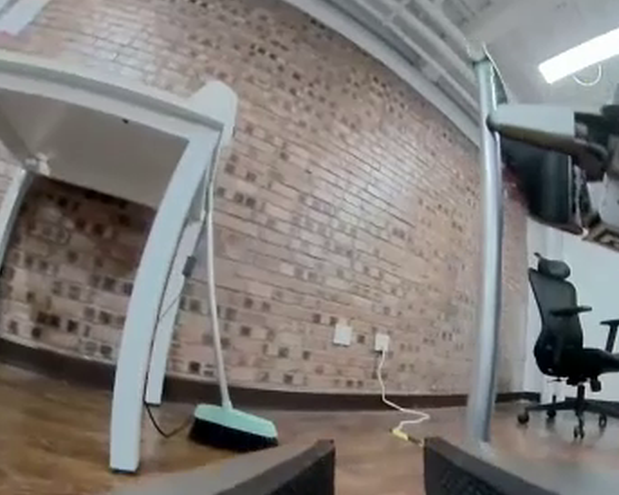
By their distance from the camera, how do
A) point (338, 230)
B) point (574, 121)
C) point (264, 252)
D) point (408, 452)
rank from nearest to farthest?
point (574, 121), point (408, 452), point (264, 252), point (338, 230)

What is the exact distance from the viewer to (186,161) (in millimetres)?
582

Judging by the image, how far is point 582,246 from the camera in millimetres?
1795

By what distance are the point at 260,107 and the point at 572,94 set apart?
2.744 meters

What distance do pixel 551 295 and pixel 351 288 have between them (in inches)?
51.27

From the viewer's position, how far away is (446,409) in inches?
53.05

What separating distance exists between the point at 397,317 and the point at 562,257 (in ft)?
6.008

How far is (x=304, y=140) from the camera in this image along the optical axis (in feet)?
4.682

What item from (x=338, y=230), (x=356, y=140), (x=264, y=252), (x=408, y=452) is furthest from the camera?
(x=356, y=140)

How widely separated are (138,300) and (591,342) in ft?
9.617

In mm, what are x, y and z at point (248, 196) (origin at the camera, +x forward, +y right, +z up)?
(1236, -271, 230)

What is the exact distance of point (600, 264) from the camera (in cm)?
159.7

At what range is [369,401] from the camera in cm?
121.2

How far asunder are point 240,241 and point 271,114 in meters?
0.676

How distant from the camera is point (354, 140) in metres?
1.576

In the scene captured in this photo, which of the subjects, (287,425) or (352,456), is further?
(287,425)

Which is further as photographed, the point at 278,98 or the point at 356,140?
the point at 356,140

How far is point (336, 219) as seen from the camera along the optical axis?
140.2cm

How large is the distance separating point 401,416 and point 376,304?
2.000ft

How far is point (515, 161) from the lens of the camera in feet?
0.713

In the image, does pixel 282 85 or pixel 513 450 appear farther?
pixel 282 85

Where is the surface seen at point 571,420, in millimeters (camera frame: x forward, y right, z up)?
(989, 1644, -1024)

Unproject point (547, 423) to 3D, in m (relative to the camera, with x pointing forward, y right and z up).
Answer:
(0.944, 1.330, -0.943)
